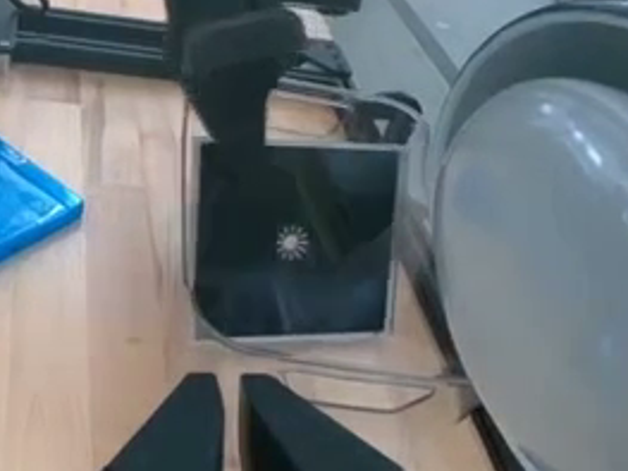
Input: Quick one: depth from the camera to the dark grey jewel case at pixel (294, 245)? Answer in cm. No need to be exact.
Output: 48
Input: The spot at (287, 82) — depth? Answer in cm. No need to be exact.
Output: 74
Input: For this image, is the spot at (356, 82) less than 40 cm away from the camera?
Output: no
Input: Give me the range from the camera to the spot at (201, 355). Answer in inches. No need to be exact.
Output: 19
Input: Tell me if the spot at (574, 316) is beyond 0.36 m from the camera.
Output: no
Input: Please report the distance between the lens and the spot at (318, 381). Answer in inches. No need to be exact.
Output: 19
